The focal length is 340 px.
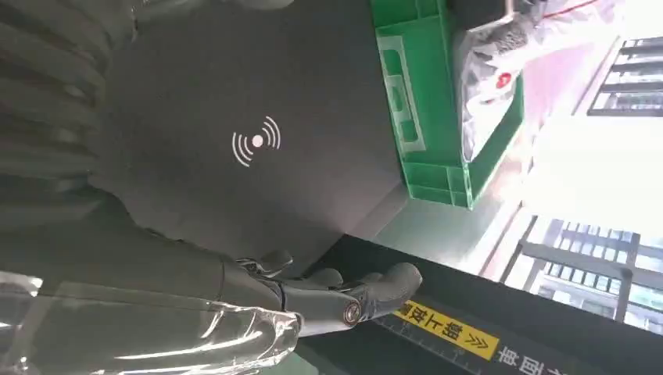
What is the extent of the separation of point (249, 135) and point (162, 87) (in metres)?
0.086

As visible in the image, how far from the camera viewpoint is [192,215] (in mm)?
290

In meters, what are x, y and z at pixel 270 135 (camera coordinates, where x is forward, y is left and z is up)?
(0.332, 0.060, 0.053)

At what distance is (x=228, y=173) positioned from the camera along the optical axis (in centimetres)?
30.7

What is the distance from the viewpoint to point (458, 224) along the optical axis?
763mm

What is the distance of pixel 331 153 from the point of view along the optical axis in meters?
0.401

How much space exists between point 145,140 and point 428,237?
53.6 cm

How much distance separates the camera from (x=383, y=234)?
0.522 metres

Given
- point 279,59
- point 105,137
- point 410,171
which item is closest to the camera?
point 105,137

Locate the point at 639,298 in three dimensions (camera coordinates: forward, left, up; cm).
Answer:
(285.8, -262.5, -92.4)

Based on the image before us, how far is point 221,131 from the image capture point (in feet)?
0.964

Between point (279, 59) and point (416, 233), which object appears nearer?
point (279, 59)

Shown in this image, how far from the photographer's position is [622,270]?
3003mm

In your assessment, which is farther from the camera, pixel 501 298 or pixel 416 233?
pixel 416 233

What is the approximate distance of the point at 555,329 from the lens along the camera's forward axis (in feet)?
0.859

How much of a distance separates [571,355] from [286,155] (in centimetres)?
29.1

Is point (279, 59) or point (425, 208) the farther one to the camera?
point (425, 208)

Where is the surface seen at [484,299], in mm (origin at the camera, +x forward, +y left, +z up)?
(300, -136, -98)

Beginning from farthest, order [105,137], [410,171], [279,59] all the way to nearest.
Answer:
[410,171], [279,59], [105,137]

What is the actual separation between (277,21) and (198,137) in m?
0.129

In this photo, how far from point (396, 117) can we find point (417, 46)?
10.5 centimetres

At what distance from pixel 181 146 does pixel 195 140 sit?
0.012 metres

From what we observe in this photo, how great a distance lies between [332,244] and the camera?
1.421ft
